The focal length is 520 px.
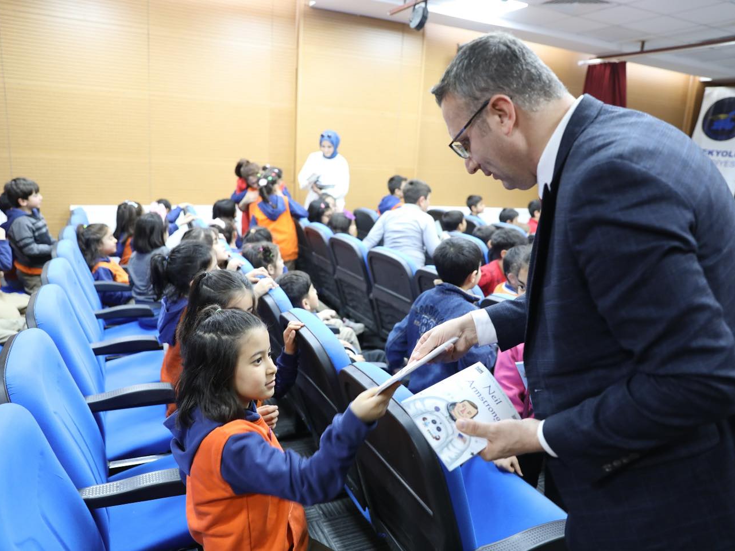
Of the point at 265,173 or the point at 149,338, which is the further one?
the point at 265,173

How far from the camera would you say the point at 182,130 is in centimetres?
636

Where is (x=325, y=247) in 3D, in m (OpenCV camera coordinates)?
(-0.33, -0.22, 4.11)

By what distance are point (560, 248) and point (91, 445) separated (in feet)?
4.85

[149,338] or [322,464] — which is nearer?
[322,464]

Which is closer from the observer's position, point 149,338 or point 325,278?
point 149,338

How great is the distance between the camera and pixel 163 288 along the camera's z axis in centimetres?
251

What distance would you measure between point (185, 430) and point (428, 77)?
7364 mm

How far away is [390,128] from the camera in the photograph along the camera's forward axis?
24.4 feet

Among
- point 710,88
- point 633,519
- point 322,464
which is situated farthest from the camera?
point 710,88

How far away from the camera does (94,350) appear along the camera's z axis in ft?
7.48

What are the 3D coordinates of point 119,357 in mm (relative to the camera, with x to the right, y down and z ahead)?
(-1292, 426, 2724)

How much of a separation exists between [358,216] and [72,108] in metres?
3.39

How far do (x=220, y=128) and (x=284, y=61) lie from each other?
4.02ft

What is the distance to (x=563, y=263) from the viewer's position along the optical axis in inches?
29.6

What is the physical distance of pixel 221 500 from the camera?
3.75ft

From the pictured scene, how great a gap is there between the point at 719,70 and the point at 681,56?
158cm

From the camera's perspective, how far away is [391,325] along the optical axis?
3431 millimetres

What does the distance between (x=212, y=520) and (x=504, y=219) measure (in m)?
5.51

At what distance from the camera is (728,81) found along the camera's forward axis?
10.2 m

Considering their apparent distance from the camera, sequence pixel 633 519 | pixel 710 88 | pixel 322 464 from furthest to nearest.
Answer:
pixel 710 88, pixel 322 464, pixel 633 519

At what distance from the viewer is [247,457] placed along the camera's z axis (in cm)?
108

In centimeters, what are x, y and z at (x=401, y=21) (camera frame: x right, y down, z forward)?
(46, -349, 710)
